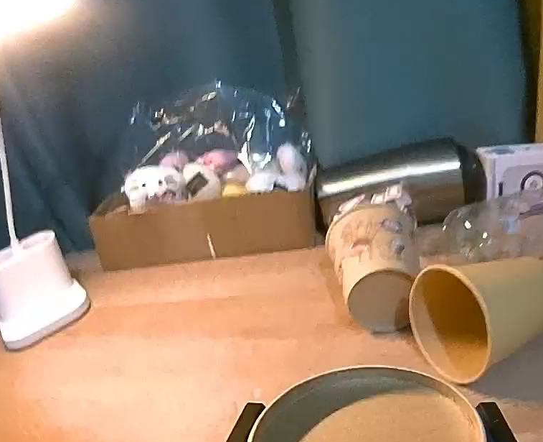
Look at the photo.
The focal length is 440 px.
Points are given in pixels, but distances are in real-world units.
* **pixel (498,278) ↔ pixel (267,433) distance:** 17.8 cm
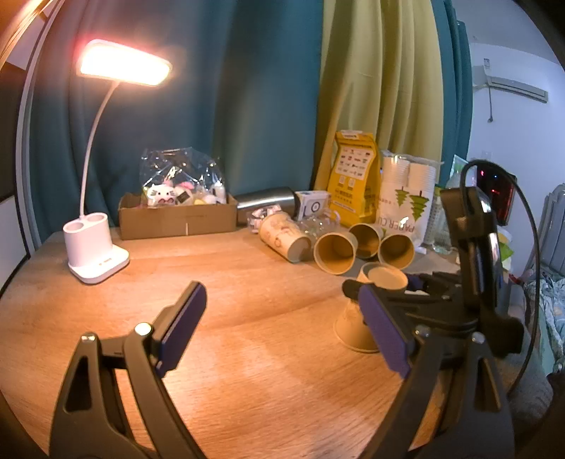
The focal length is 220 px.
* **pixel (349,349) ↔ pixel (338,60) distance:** 69.9 cm
